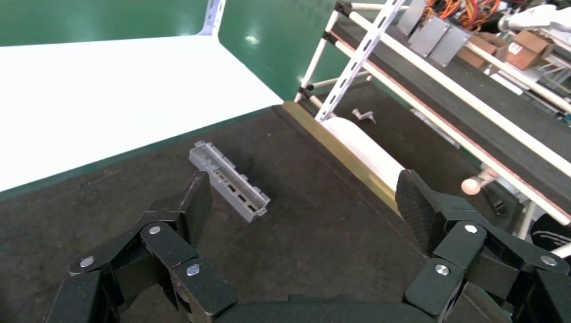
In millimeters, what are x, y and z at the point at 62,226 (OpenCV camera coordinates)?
(-233, 64, 302)

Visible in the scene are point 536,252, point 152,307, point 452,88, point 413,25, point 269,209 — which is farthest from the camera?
point 413,25

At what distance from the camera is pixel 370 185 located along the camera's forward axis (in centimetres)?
54.2

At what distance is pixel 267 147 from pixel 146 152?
0.612 feet

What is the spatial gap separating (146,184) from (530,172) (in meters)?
1.08

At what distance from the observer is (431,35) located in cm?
130.2

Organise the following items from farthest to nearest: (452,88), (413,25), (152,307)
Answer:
1. (413,25)
2. (452,88)
3. (152,307)

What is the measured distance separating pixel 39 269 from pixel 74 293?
10.61 inches

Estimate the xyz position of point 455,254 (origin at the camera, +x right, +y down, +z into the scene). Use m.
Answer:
(0.053, 0.028, 0.092)

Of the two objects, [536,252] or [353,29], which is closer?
[536,252]

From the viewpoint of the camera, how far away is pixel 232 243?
36.9cm

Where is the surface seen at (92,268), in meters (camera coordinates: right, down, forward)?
(-0.059, 0.032, 0.088)

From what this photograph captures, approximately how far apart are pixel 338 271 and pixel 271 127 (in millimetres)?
267

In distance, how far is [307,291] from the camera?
0.37 metres

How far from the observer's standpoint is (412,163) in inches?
57.72

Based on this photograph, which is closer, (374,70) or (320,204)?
(320,204)

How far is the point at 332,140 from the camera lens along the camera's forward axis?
1.886ft

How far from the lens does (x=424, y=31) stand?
1309 mm

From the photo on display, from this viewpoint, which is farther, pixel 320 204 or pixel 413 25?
pixel 413 25

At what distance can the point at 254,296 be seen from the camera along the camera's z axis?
34.2cm

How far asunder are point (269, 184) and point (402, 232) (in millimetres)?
244

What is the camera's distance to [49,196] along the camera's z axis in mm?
313

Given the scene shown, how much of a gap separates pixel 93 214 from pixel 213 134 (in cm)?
19.9
